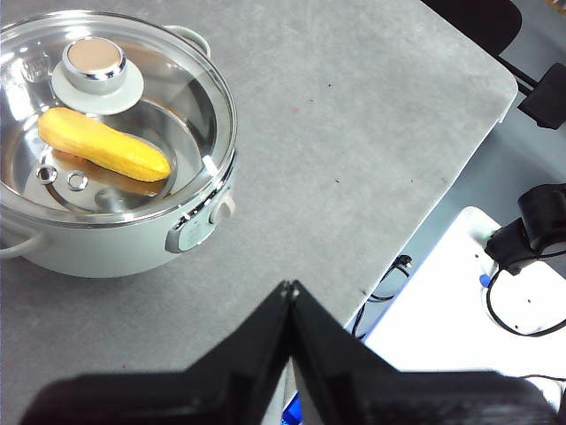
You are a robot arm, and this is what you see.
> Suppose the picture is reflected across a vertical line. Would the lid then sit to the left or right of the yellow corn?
Left.
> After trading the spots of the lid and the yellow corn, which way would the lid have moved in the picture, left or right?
Left.
